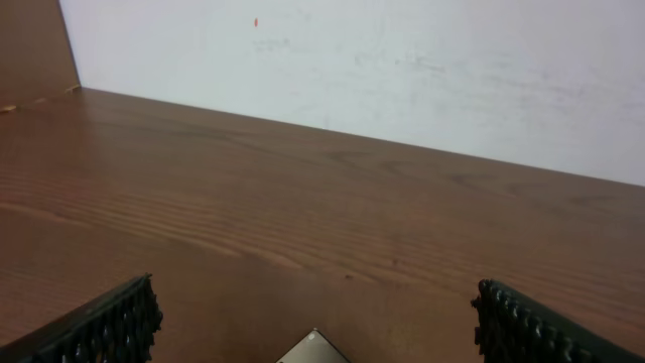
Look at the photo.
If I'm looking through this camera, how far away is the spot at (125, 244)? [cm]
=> It's about 31.5 cm away.
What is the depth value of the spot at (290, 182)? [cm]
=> I'd say 44.8 cm.
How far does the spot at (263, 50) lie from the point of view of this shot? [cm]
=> 57.1 cm.
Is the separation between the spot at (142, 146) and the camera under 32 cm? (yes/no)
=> No.
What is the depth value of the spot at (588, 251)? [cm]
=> Its depth is about 40.1 cm.
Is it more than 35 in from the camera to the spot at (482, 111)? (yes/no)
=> No.
